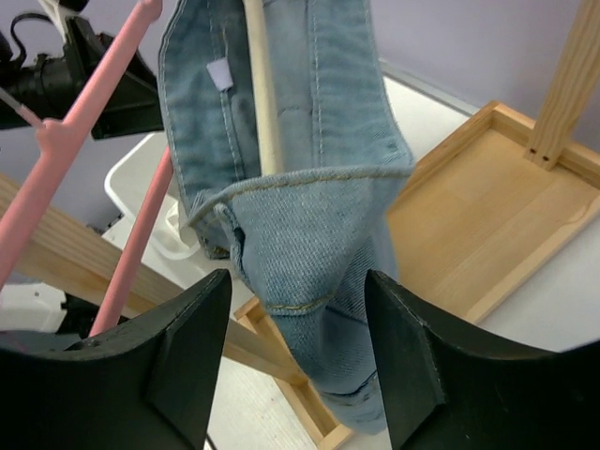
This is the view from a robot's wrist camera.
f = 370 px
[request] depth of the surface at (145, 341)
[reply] About 7.4 cm from the camera.
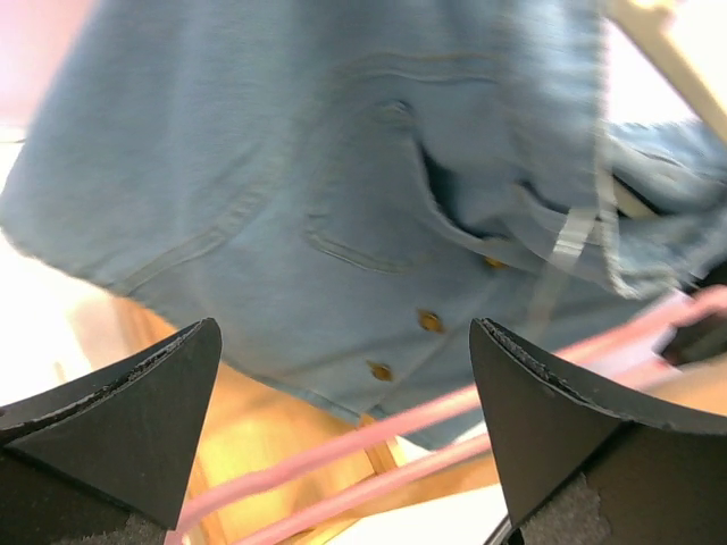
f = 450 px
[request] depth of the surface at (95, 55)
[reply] About 16.3 cm from the camera.
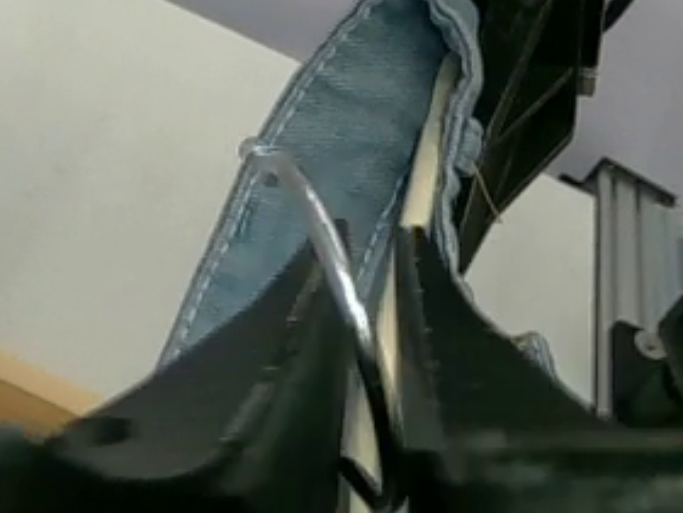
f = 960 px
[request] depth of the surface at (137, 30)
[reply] About 87.0 cm from the camera.
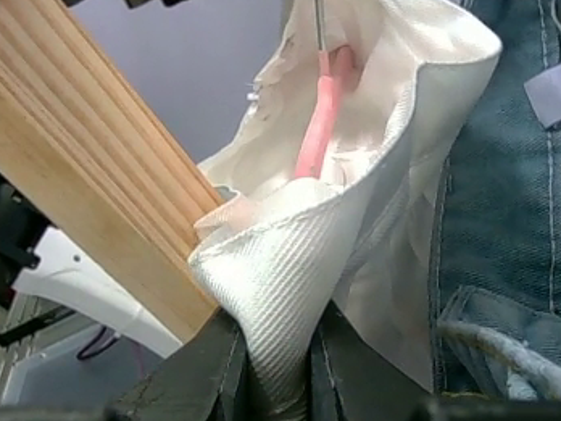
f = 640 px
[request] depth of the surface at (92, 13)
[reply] About 70.9 cm from the camera.
